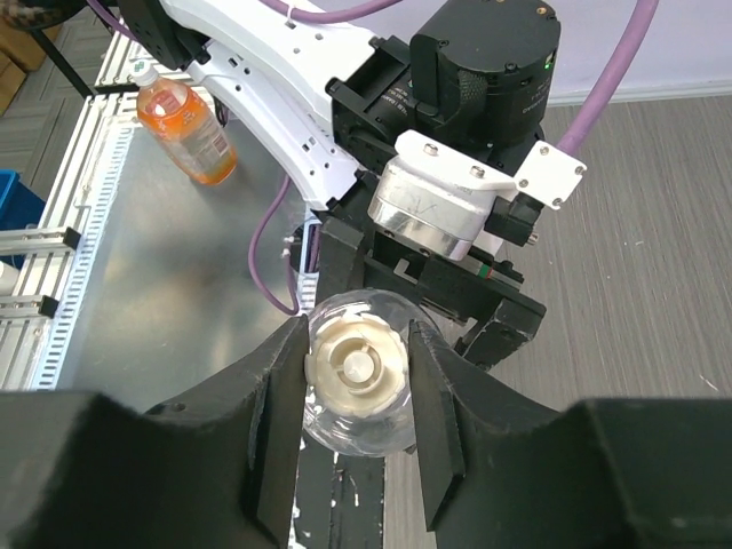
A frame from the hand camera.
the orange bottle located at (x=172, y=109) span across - 82 mm
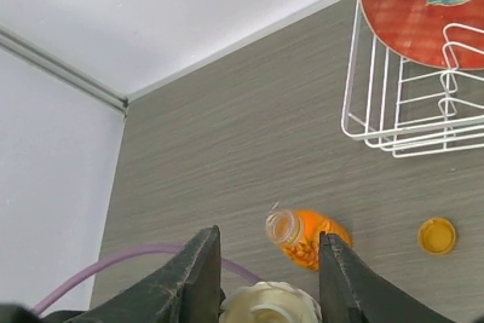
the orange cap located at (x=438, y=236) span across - 41 mm
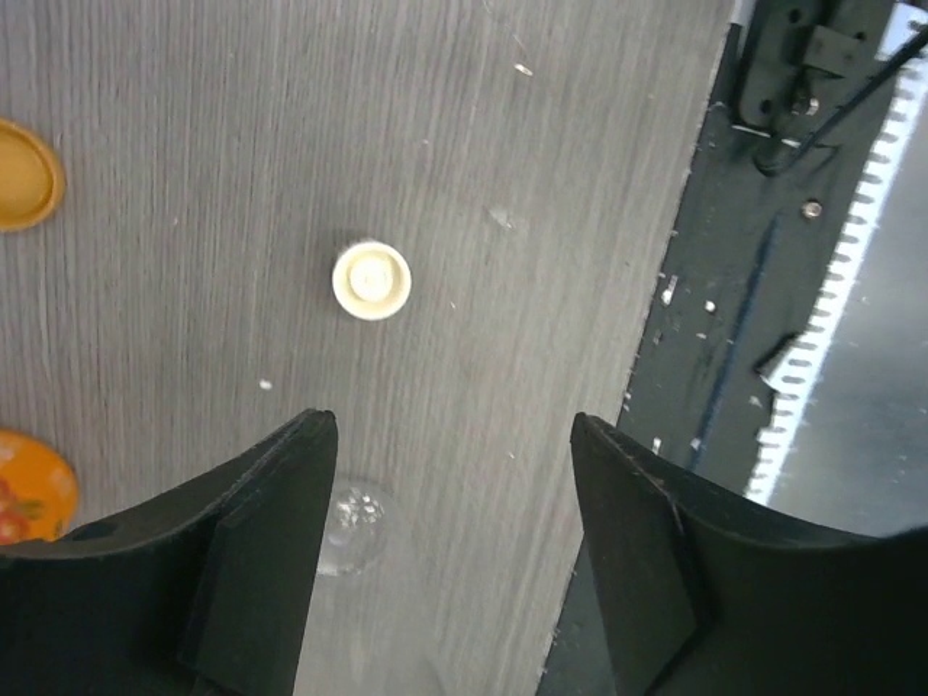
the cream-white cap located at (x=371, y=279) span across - 32 mm
